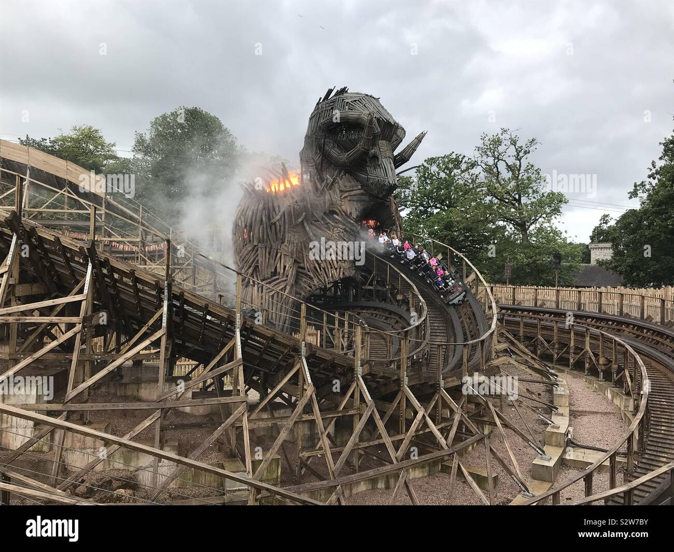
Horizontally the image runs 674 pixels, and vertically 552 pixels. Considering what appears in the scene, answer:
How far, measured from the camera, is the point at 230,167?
3859cm

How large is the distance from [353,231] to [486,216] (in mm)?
18684

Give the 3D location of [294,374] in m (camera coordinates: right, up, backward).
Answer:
(-1.08, -2.49, -12.69)

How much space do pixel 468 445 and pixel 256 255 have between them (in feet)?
29.1

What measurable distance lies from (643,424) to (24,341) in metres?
15.5

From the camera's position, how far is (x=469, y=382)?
13.7 m

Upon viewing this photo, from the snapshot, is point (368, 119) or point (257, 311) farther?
point (368, 119)

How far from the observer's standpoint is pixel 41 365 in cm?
1217

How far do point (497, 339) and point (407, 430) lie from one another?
8322 millimetres

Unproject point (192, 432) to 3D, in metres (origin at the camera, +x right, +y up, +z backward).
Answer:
(-3.44, -3.72, -11.97)

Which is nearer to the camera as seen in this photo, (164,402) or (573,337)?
(164,402)

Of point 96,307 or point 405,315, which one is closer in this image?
point 96,307

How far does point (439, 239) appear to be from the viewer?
34.2 m

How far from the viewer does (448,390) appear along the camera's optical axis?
14391 mm

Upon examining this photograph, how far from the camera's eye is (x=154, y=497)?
28.2ft

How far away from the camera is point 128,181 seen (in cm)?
3509

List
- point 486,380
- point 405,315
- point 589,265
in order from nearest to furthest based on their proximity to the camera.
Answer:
point 486,380 → point 405,315 → point 589,265

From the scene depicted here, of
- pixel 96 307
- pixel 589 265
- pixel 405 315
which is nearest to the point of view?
pixel 96 307

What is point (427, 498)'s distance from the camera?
1134cm

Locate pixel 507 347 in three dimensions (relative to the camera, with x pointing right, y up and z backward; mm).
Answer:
(5861, -2437, -17281)

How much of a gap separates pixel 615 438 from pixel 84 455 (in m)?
13.4

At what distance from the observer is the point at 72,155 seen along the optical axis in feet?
113

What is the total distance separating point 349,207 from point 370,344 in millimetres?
5348
